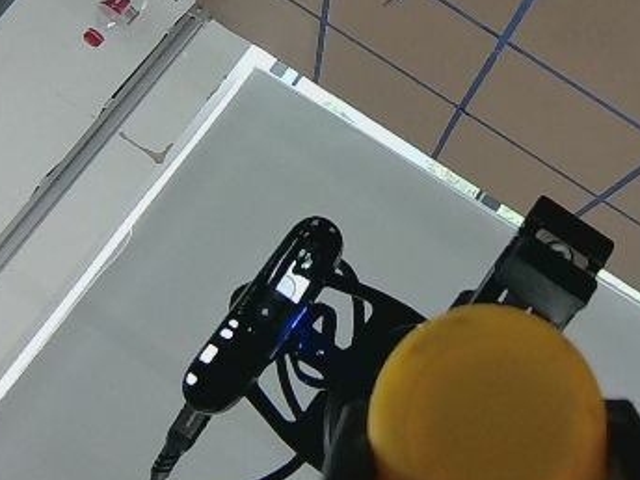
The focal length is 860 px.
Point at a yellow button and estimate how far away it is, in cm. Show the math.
Position in the image: (486, 406)
Opposite edges: (369, 437), (605, 437)
Span in the image = 605 - 369 = 236 px
Physical span ≈ 3.8 cm
Depth = focal length * physical span / span in the image = 860 * 3.8 / 236 = 13.8 cm
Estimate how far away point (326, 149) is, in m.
2.407
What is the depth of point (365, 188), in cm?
239.0
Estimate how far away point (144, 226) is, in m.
2.289
